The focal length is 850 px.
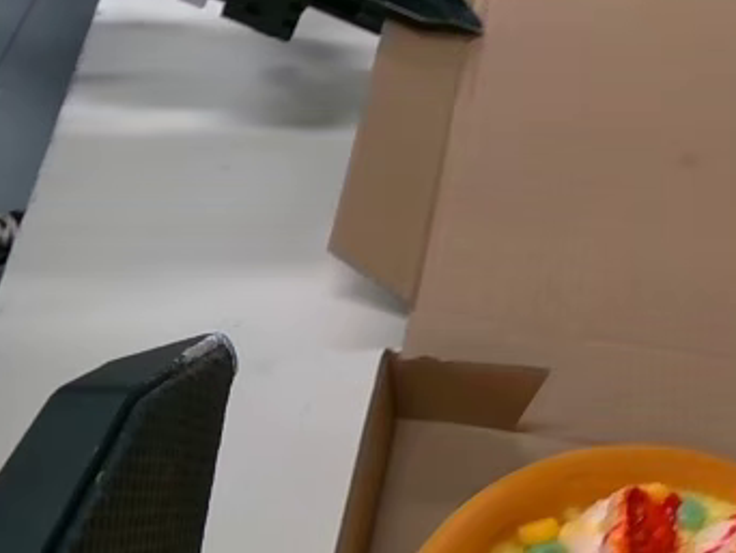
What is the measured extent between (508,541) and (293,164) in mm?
193

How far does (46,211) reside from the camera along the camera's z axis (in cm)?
37.0

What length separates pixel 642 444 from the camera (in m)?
0.283

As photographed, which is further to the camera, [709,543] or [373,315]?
[373,315]

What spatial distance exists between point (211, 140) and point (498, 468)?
199mm

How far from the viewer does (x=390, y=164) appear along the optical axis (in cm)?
33.7

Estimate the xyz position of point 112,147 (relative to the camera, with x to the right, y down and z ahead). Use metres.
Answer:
(-0.114, -0.057, 0.389)

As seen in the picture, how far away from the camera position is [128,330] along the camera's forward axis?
0.335m

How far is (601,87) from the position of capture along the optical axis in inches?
13.76

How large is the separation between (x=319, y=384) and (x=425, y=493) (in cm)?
6.0

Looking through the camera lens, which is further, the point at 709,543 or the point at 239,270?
the point at 239,270

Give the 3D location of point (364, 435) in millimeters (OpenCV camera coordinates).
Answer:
(-2, 50, 265)

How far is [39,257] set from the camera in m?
0.357

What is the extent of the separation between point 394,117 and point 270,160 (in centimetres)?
6.4

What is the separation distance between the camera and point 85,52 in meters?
0.429

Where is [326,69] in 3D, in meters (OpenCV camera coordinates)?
(-0.021, -0.099, 0.411)

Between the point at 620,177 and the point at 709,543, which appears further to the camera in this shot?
the point at 620,177

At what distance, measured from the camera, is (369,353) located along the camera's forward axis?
32.2 centimetres

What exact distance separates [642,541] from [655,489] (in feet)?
0.065

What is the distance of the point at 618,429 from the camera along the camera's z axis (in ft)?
0.940

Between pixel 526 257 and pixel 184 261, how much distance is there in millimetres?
139
